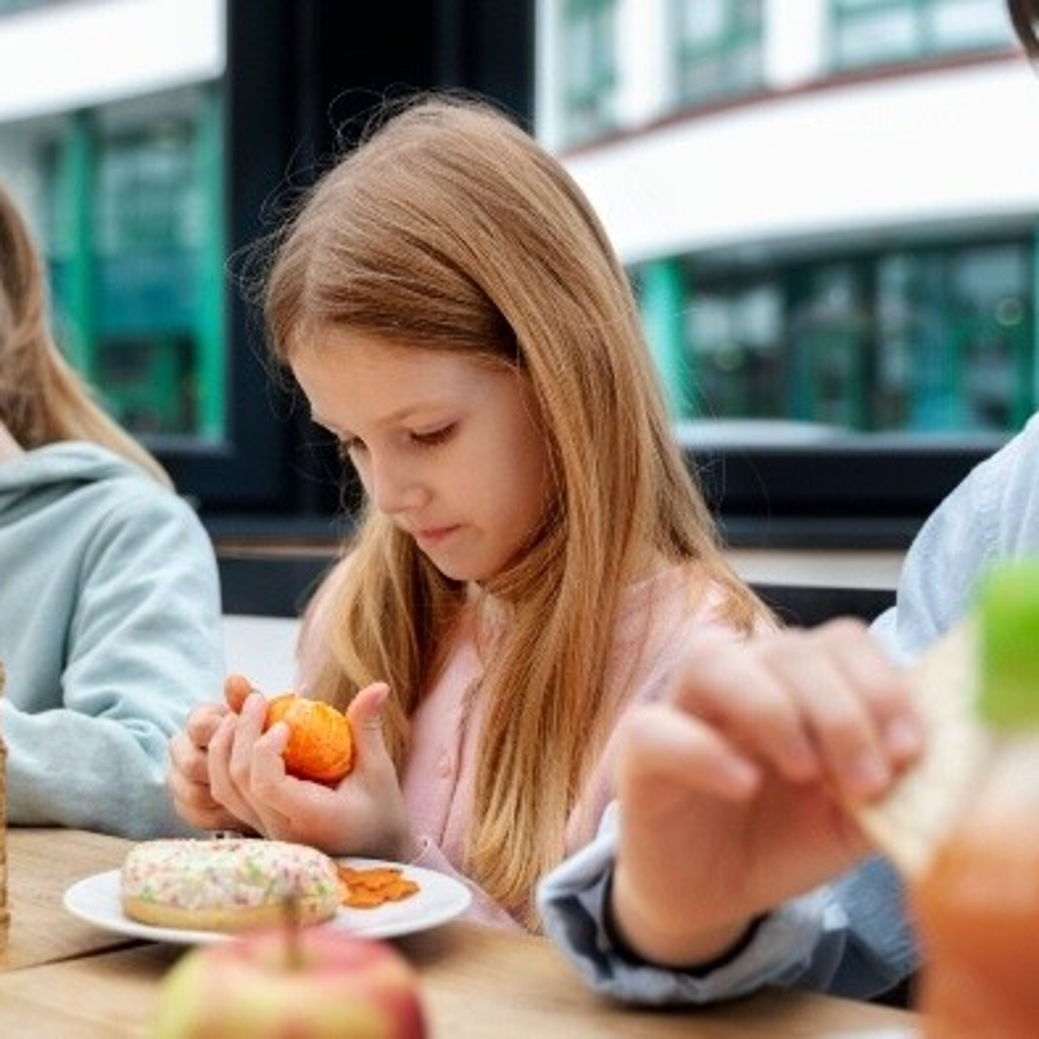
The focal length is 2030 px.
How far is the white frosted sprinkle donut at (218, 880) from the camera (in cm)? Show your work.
Edge pixels: (119, 886), (342, 886)
True span ≈ 11.1 cm
Apparent span = 342 − 119 = 223 px
Depth = focal length × true span / apparent span = 2030 × 11.1 / 223 = 101.0 cm
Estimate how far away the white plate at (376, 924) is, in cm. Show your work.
Edge pixels: (62, 908), (473, 896)
True span ≈ 20.9 cm
Apparent span = √((473 − 62)² + (908 − 896)²) = 411 px
Depth = focal length × true span / apparent span = 2030 × 20.9 / 411 = 103.2 cm
